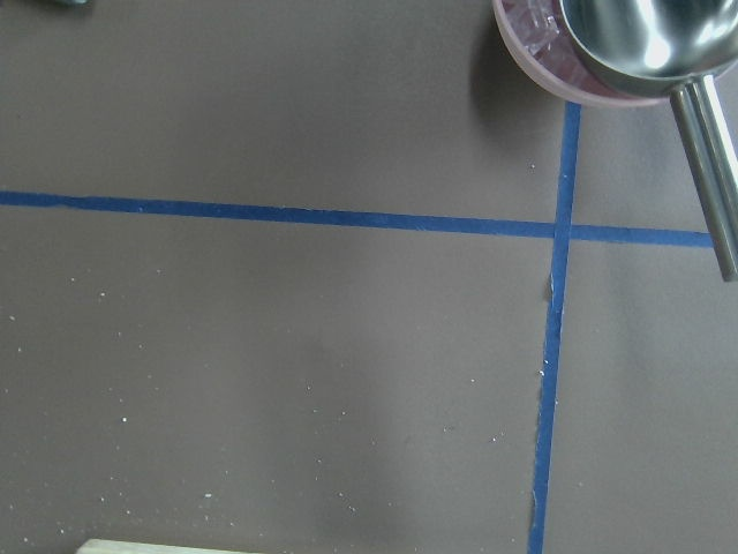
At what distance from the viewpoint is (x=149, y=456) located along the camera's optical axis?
15.07 inches

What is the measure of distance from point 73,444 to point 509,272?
334mm

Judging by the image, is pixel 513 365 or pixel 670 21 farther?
pixel 513 365

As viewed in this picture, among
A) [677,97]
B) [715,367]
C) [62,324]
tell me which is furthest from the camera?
[62,324]

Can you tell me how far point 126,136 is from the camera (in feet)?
1.21

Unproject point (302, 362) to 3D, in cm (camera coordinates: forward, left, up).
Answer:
(37.1, 4.7, -6.1)

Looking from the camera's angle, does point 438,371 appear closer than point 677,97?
No

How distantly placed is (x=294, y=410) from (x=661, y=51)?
30.5cm

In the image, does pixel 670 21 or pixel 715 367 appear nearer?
pixel 670 21

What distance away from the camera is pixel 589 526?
0.36 m

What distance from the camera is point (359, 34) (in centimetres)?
35.5

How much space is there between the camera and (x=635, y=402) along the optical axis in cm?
35.8

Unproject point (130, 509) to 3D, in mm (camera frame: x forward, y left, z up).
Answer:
(386, 174, -170)

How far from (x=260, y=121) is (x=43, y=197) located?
165 mm

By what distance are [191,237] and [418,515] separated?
250mm

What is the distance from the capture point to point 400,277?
0.36 metres

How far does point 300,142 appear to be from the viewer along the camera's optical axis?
36.2cm

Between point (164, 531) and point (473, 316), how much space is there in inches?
10.65

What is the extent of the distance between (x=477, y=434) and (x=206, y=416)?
19.0cm

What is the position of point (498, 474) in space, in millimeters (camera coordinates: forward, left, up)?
(367, -88, -137)

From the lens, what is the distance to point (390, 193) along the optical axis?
0.36 metres

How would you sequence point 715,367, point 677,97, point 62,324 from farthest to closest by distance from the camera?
1. point 62,324
2. point 715,367
3. point 677,97

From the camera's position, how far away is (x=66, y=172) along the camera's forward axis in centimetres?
37.4
